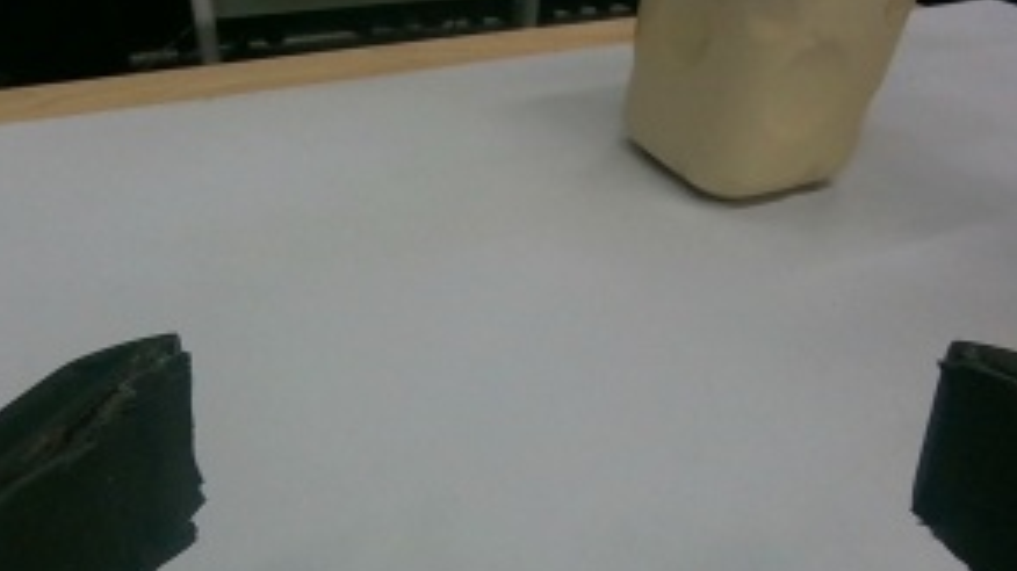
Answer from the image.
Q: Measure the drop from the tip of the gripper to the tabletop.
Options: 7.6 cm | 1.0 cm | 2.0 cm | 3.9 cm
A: 7.6 cm
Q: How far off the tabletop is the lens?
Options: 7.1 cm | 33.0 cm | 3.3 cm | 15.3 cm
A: 15.3 cm
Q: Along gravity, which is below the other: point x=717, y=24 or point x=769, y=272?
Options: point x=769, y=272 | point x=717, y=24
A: point x=769, y=272
